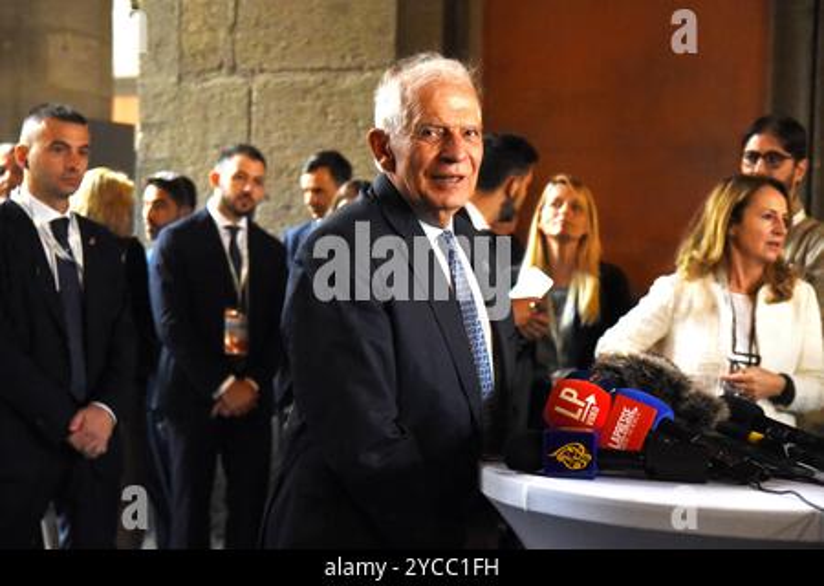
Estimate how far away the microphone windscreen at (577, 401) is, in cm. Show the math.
Edge pixels: (545, 404), (611, 403)
Actual span across the line of sight ≈ 12.2 cm
Span in the image = √((611 - 545)² + (404 - 403)²) = 66 px
Focal length ≈ 1330 px
Distance = focal length · actual span / span in the image = 1330 · 12.2 / 66 = 245.8 cm
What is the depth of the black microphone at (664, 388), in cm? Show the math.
Edge pixels: (599, 356), (726, 418)
Actual span across the line of sight ≈ 27.5 cm
Span in the image = √((726 - 599)² + (418 - 356)²) = 141 px
Distance = focal length · actual span / span in the image = 1330 · 27.5 / 141 = 259.4 cm
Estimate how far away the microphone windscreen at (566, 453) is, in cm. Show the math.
Edge pixels: (541, 452), (598, 452)
Actual span across the line of sight ≈ 10.1 cm
Span in the image = 598 - 541 = 57 px
Distance = focal length · actual span / span in the image = 1330 · 10.1 / 57 = 235.7 cm
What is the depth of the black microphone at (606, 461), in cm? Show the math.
Edge pixels: (505, 451), (709, 459)
Actual span across the line of sight ≈ 36.6 cm
Span in the image = √((709 - 505)² + (459 - 451)²) = 204 px
Distance = focal length · actual span / span in the image = 1330 · 36.6 / 204 = 238.6 cm
